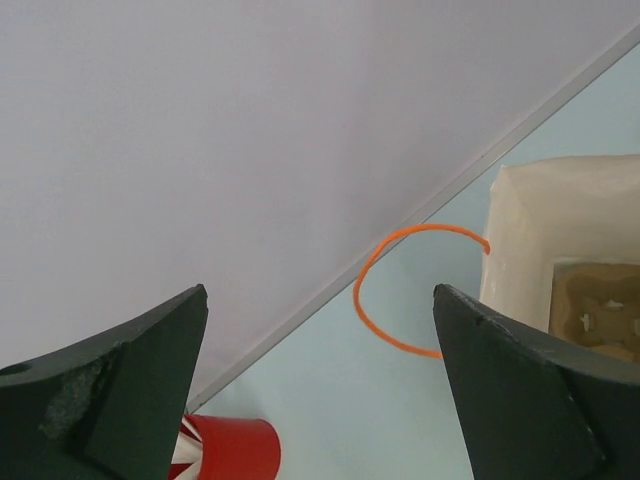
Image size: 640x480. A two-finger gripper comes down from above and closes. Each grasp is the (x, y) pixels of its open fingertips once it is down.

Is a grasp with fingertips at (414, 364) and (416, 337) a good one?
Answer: Yes

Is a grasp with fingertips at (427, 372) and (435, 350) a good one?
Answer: No

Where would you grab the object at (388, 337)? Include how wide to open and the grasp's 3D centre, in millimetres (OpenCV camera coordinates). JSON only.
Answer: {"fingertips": [[392, 352], [401, 332]], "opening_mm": 30, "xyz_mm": [103, 140, 548]}

